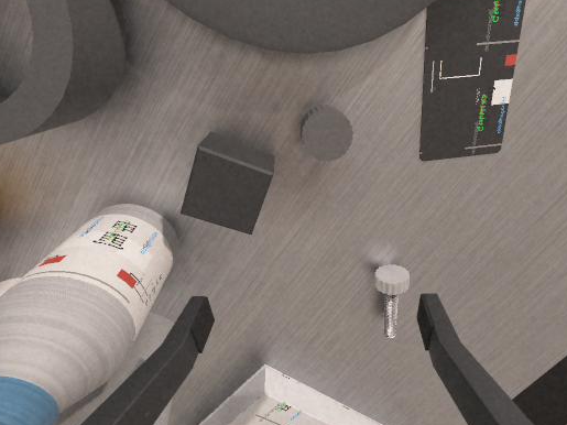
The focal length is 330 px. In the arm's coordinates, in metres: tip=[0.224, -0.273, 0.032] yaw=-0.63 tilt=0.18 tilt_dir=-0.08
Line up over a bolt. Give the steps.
Bolt: pixel (391, 284)
Where the gripper would land: (300, 214)
Offset right in the image ≈ 0.056 m
Offset up in the image ≈ -0.047 m
Image right, in the arm's axes = (cos(yaw), sin(yaw)) = (cos(-0.63), sin(-0.63)) = (0.808, -0.589)
Image up, in the arm's axes = (-sin(yaw), cos(yaw)) = (0.589, 0.808)
Move = offset right × image right + offset up × image up = 0.056 × (0.808, -0.589) + (-0.047) × (0.589, 0.808) = (0.018, -0.071) m
Goal = tip + move = (0.224, -0.273) + (0.018, -0.071) = (0.242, -0.344) m
Length of the move = √(0.018² + (-0.071)²) = 0.073 m
Lined up already (within 0.02 m)? 0.073 ≥ 0.02, so no
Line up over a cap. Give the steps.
Cap: pixel (326, 133)
Where the gripper would land: (300, 214)
Offset right in the image ≈ 0.018 m
Offset up in the image ≈ 0.052 m
Image right, in the arm's axes = (cos(yaw), sin(yaw)) = (cos(-0.63), sin(-0.63)) = (0.808, -0.589)
Image up, in the arm's axes = (-sin(yaw), cos(yaw)) = (0.589, 0.808)
Move = offset right × image right + offset up × image up = 0.018 × (0.808, -0.589) + 0.052 × (0.589, 0.808) = (0.045, 0.031) m
Goal = tip + move = (0.224, -0.273) + (0.045, 0.031) = (0.269, -0.242) m
Length of the move = √(0.045² + 0.031²) = 0.055 m
Lined up already (within 0.02 m)? 0.055 ≥ 0.02, so no
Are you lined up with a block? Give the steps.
Block: pixel (228, 183)
Where the gripper would land: (300, 214)
Offset right in the image ≈ -0.035 m
Offset up in the image ≈ 0.035 m
Image right, in the arm's axes = (cos(yaw), sin(yaw)) = (cos(-0.63), sin(-0.63)) = (0.808, -0.589)
Image up, in the arm's axes = (-sin(yaw), cos(yaw)) = (0.589, 0.808)
Move = offset right × image right + offset up × image up = -0.035 × (0.808, -0.589) + 0.035 × (0.589, 0.808) = (-0.008, 0.049) m
Goal = tip + move = (0.224, -0.273) + (-0.008, 0.049) = (0.216, -0.224) m
Length of the move = √((-0.008)² + 0.049²) = 0.050 m
Lined up (within 0.02 m)? 0.050 ≥ 0.02, so no
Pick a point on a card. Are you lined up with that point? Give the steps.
Card: pixel (469, 71)
Where the gripper would land: (300, 214)
Offset right in the image ≈ 0.100 m
Offset up in the image ≈ 0.079 m
Image right, in the arm's axes = (cos(yaw), sin(yaw)) = (cos(-0.63), sin(-0.63)) = (0.808, -0.589)
Image up, in the arm's axes = (-sin(yaw), cos(yaw)) = (0.589, 0.808)
Move = offset right × image right + offset up × image up = 0.100 × (0.808, -0.589) + 0.079 × (0.589, 0.808) = (0.127, 0.005) m
Goal = tip + move = (0.224, -0.273) + (0.127, 0.005) = (0.351, -0.268) m
Length of the move = √(0.127² + 0.005²) = 0.127 m
Lined up (within 0.02 m)? 0.127 ≥ 0.02, so no
